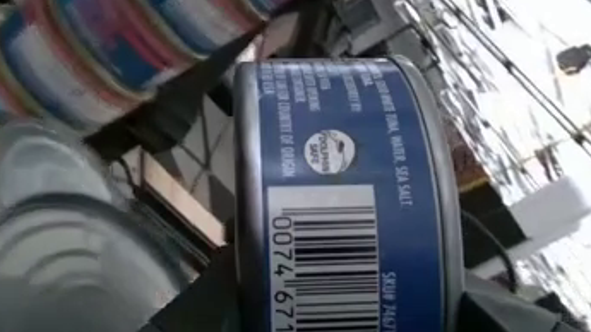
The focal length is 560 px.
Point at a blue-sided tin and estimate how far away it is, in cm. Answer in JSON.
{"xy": [350, 240], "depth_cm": 8.4}
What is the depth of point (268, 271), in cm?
8.3
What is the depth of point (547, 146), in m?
4.349
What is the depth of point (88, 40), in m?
0.273
